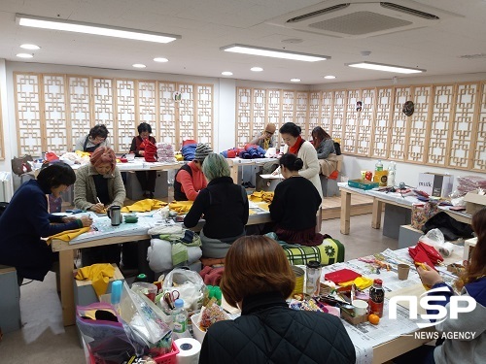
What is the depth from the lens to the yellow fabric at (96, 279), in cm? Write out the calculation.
Edge pixels: (74, 275), (114, 275)
Real span across the view ≈ 29.8 cm
Span in the image = 114 - 74 = 40 px
Focal length ≈ 380 px
Distance = focal length · real span / span in the image = 380 · 29.8 / 40 = 283.1 cm
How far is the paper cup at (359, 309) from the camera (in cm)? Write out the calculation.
Edge pixels: (358, 299), (358, 317)
Real span across the view ≈ 8.6 cm
Span in the image = 317 - 299 = 18 px
Distance = focal length · real span / span in the image = 380 · 8.6 / 18 = 181.6 cm
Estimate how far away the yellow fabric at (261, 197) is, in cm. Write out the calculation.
Edge pixels: (249, 195), (273, 197)
Real span across the view ≈ 26.1 cm
Span in the image = √((273 - 249)² + (197 - 195)²) = 24 px
Distance = focal length · real span / span in the image = 380 · 26.1 / 24 = 413.2 cm
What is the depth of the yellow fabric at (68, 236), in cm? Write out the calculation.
Edge pixels: (45, 239), (89, 230)
Real span across the view ≈ 34.4 cm
Span in the image = √((89 - 45)² + (239 - 230)²) = 45 px
Distance = focal length · real span / span in the image = 380 · 34.4 / 45 = 290.5 cm
